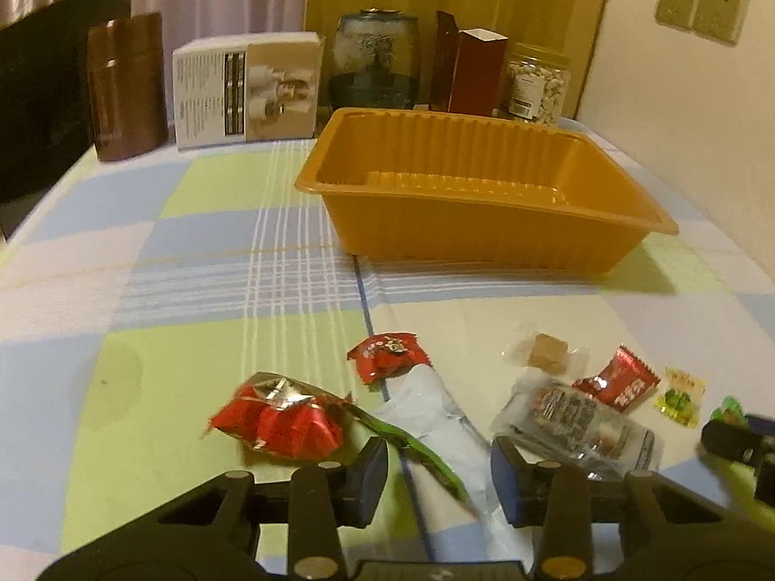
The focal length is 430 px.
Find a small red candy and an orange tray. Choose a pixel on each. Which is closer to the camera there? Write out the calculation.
Small red candy: pixel (390, 354), depth ≈ 22.6 cm
Orange tray: pixel (480, 240), depth ≈ 29.0 cm
Compare the depths: 22.6 < 29.0
Closer to the camera: small red candy
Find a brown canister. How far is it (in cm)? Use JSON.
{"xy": [129, 87], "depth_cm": 34.7}
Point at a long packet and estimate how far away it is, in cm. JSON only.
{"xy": [435, 428], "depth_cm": 19.9}
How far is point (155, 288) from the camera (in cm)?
25.2
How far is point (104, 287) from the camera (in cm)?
24.4
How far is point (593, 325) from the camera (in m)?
0.284
